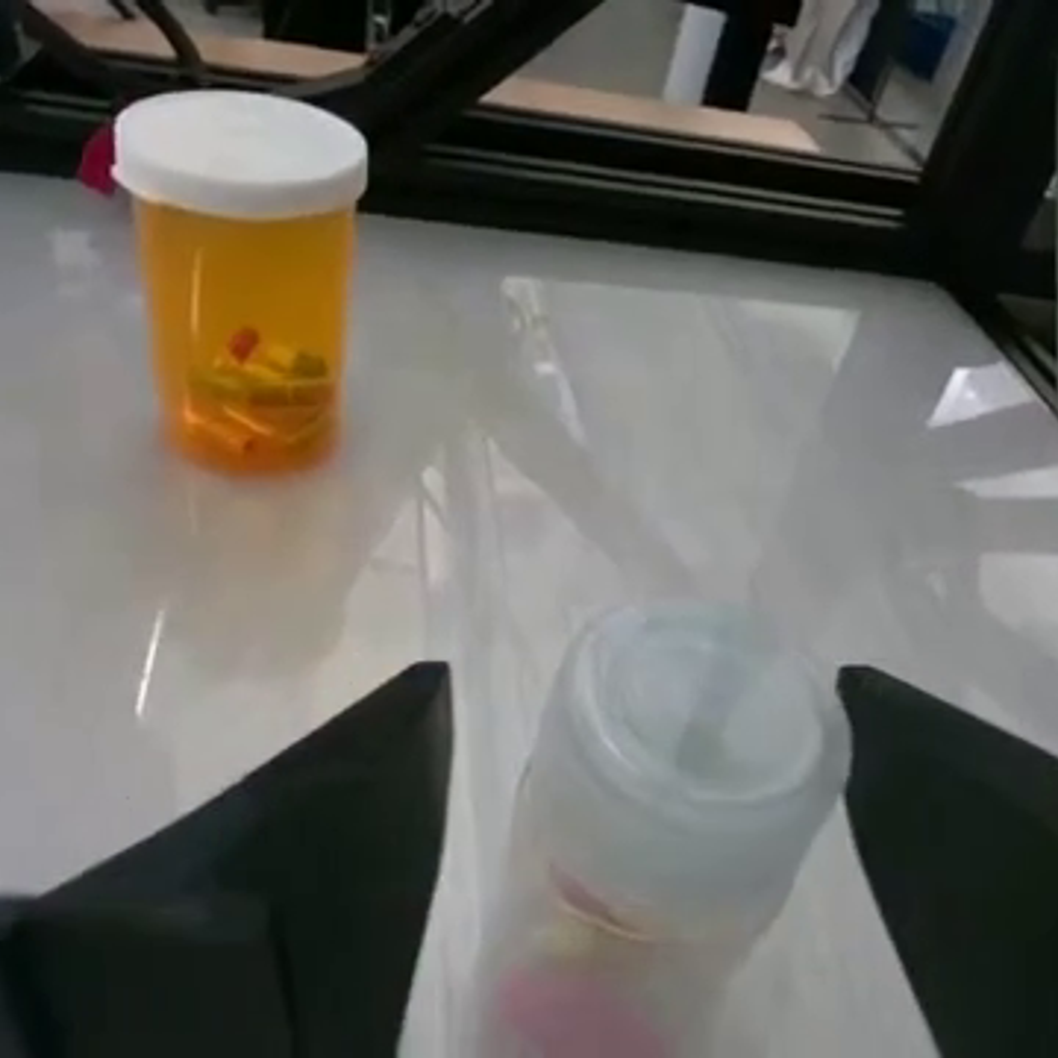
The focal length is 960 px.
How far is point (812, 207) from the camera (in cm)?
34.7
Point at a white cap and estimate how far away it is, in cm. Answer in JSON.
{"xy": [686, 777], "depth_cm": 11.4}
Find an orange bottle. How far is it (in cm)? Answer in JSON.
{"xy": [236, 280], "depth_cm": 18.0}
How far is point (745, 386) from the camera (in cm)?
27.8
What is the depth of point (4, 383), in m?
0.22
